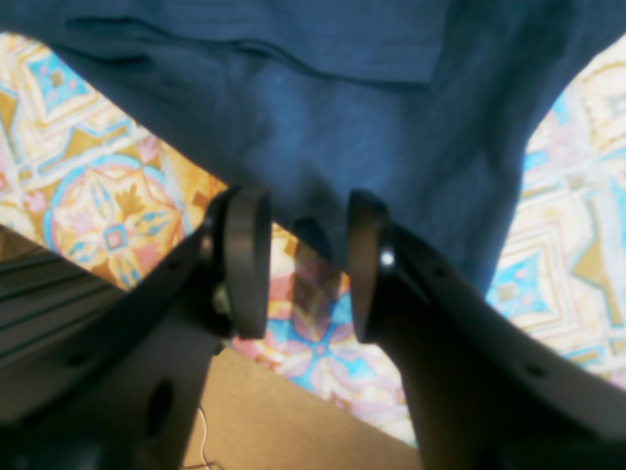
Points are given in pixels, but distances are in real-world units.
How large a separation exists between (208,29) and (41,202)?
0.131m

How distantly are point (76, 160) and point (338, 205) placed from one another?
5.65 inches

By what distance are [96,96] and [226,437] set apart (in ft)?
3.623

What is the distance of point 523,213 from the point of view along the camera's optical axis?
0.158 m

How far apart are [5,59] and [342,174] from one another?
0.196 metres

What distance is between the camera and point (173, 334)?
0.072m

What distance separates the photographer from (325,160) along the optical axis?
0.164 metres

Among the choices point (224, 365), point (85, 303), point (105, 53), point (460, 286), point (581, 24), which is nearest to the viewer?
point (460, 286)

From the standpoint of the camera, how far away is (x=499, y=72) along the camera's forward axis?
151 millimetres

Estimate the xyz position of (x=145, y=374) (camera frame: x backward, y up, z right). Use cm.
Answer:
(-6.3, -2.5, -3.0)

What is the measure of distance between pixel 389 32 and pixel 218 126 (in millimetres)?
87

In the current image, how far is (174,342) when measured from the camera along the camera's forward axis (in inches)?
2.86

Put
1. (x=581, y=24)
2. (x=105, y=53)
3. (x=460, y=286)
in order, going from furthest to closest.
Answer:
(x=105, y=53)
(x=581, y=24)
(x=460, y=286)

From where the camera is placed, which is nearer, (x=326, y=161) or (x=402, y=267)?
(x=402, y=267)

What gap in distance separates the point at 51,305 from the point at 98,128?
0.634 ft

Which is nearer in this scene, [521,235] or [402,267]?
[402,267]

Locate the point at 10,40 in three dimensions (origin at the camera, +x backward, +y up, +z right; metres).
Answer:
(-0.187, 0.106, -0.165)

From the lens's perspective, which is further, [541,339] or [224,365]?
[224,365]

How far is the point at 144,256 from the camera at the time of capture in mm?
188

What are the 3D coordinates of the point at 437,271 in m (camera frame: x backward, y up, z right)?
(-0.081, -0.008, 0.028)

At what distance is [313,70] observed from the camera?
163 millimetres

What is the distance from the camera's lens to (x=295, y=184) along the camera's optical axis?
16.6 centimetres

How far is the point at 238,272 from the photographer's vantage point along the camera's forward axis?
8.6 centimetres
